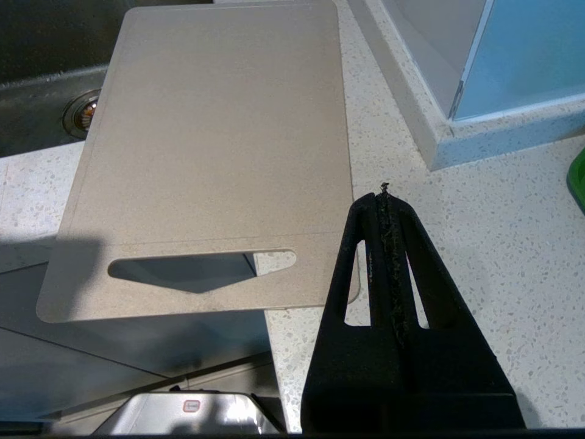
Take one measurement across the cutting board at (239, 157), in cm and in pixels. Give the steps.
Real size ≈ 24.2 cm
Edges: (78, 166), (348, 151)
Apparent size = √((348 − 78)² + (166 − 151)²) = 270 px
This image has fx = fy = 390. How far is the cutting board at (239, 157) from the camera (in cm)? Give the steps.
Distance from the camera = focal length × real size ÷ apparent size = 390 × 24.2 ÷ 270 = 35.0 cm
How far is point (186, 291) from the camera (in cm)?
31.5
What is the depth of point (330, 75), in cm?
38.7
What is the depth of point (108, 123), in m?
0.369
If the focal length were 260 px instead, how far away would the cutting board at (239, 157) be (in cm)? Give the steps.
Distance from the camera = focal length × real size ÷ apparent size = 260 × 24.2 ÷ 270 = 23.3 cm
